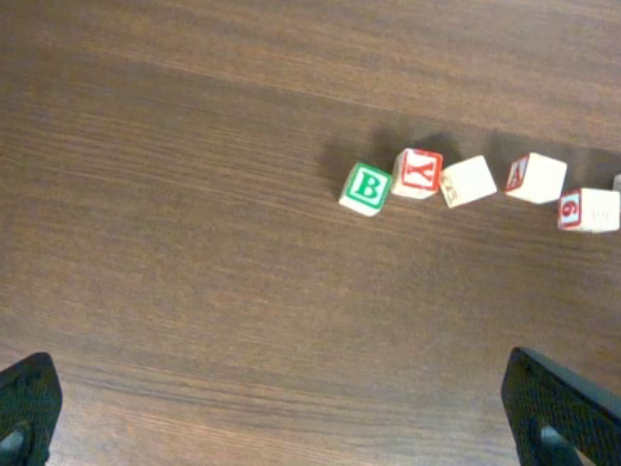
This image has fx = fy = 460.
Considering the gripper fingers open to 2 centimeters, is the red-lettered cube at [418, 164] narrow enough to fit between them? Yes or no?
No.
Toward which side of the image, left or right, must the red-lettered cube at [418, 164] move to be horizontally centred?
Left.
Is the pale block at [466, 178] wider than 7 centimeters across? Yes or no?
No.
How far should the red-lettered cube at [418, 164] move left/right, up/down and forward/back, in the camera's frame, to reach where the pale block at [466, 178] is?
3.7 centimeters right, 1.1 centimeters down, 0.0 centimeters forward.
